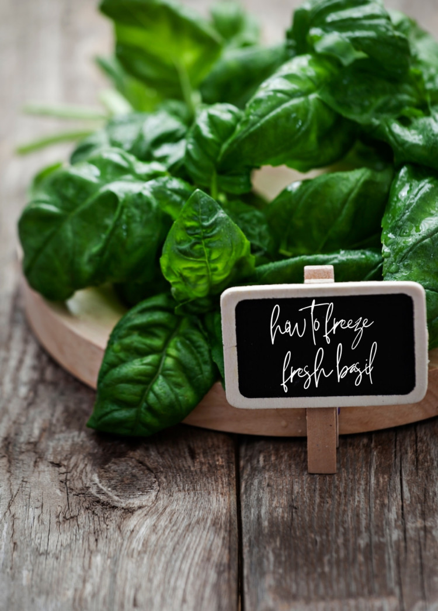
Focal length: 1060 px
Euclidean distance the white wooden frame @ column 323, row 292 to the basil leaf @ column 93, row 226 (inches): 4.0
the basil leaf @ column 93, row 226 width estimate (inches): 2.1
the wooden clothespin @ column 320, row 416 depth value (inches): 14.5
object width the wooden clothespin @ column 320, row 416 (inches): 0.4
